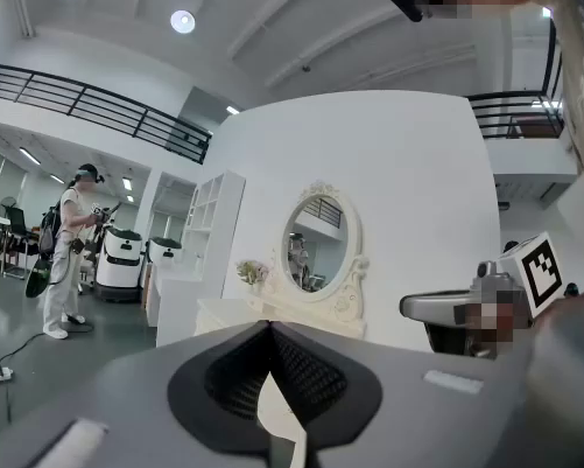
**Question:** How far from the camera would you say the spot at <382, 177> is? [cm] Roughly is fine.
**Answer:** 87

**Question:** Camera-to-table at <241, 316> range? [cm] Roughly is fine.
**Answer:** 87

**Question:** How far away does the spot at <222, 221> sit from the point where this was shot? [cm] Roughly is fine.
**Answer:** 160

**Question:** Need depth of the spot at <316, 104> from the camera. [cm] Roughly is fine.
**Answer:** 132

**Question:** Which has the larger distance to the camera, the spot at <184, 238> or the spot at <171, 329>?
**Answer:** spot at <184, 238>

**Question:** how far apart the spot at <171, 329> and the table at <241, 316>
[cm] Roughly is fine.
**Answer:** 97

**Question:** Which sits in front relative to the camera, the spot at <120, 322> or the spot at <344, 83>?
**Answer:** spot at <120, 322>

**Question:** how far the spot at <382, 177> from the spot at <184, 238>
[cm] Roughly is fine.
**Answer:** 225

